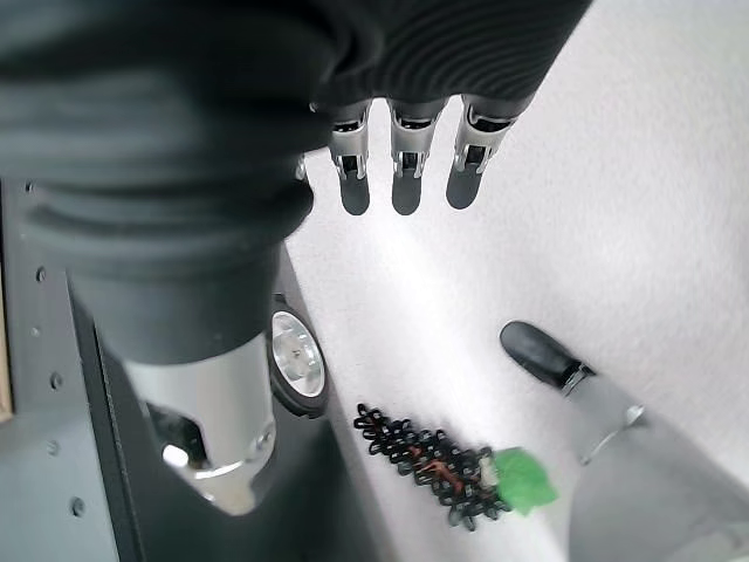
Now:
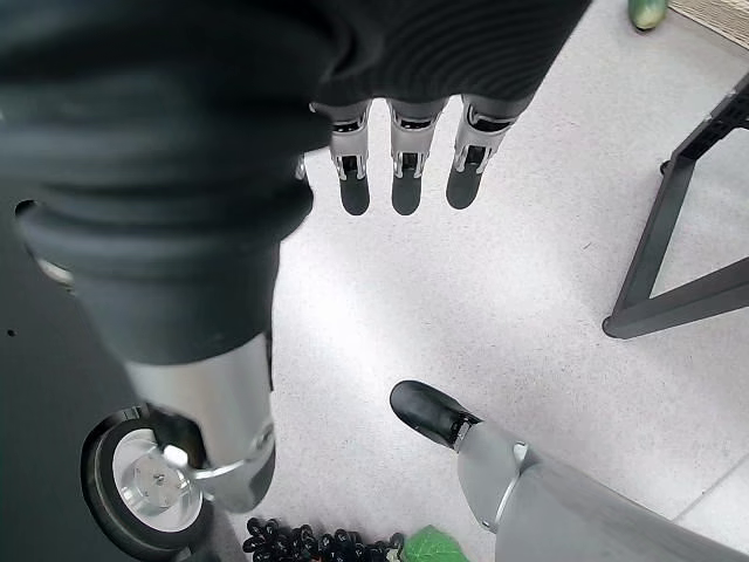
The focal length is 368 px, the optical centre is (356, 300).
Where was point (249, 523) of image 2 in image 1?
[359, 407]
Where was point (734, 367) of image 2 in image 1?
out of view
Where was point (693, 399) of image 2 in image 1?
out of view
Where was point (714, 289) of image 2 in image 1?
out of view
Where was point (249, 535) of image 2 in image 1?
[358, 415]
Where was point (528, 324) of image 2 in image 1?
[670, 288]
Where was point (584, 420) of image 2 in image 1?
[706, 393]
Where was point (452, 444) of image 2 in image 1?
[561, 385]
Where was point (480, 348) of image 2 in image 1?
[609, 303]
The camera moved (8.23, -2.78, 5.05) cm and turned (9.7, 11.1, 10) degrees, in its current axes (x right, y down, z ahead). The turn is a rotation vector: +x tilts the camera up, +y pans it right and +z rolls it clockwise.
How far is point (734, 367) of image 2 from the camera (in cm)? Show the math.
Same point in image 1: out of view, so can't triangulate
Depth: about 52.0 cm
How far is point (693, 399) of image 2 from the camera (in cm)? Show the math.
Same point in image 1: out of view, so can't triangulate
Depth: about 51.6 cm
